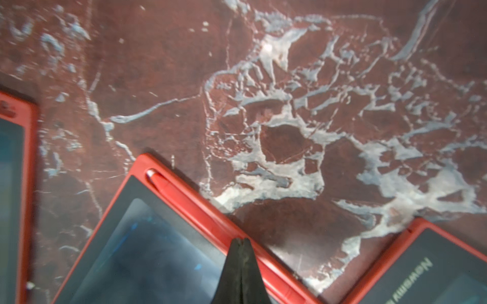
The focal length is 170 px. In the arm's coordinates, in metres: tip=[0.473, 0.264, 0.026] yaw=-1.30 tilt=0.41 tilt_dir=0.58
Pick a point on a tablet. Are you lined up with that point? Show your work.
Tablet: pixel (147, 249)
Where the gripper would land: (242, 238)
Error right in the picture ≈ -0.061 m
Error up in the picture ≈ -0.012 m
Picture right, in the arm's axes = (cos(yaw), sin(yaw)) = (cos(-1.30), sin(-1.30)) = (0.267, -0.964)
Picture up, in the arm's axes = (-sin(yaw), cos(yaw)) = (0.964, 0.267)
Move = error right * picture right + error up * picture up = -0.061 * (0.267, -0.964) + (-0.012) * (0.964, 0.267) = (-0.028, 0.056) m
New position = tip + move = (0.473, 0.264) + (-0.028, 0.056) = (0.445, 0.320) m
Length of the move = sqrt((-0.028)^2 + 0.056^2) = 0.063 m
Lined up (within 0.02 m)? 0.063 >= 0.02, so no
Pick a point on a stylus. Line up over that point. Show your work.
Stylus: pixel (184, 199)
Where the gripper would land: (242, 238)
Error right in the picture ≈ -0.034 m
Error up in the picture ≈ 0.022 m
Picture right, in the arm's axes = (cos(yaw), sin(yaw)) = (cos(-1.30), sin(-1.30)) = (0.267, -0.964)
Picture up, in the arm's axes = (-sin(yaw), cos(yaw)) = (0.964, 0.267)
Move = error right * picture right + error up * picture up = -0.034 * (0.267, -0.964) + 0.022 * (0.964, 0.267) = (0.012, 0.039) m
New position = tip + move = (0.473, 0.264) + (0.012, 0.039) = (0.485, 0.303) m
Length of the move = sqrt(0.012^2 + 0.039^2) = 0.041 m
Lined up before moving (within 0.02 m)? 0.041 >= 0.02, so no
